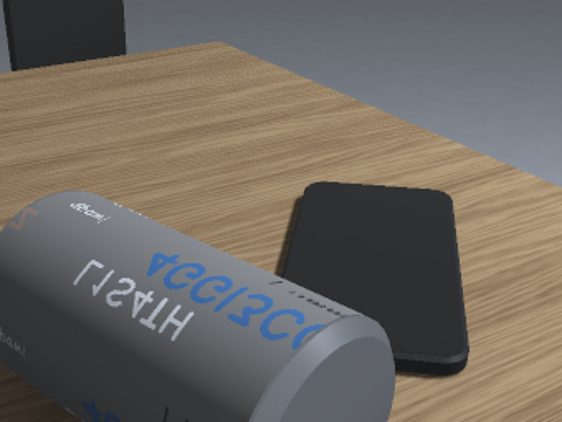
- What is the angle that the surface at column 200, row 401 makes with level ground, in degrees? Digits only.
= 58
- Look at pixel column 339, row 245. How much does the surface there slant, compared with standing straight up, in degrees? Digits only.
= 90
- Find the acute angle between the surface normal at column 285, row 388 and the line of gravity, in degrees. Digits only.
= 54
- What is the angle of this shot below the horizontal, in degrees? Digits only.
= 25
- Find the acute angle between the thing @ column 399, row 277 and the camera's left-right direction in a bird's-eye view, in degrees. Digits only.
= 83
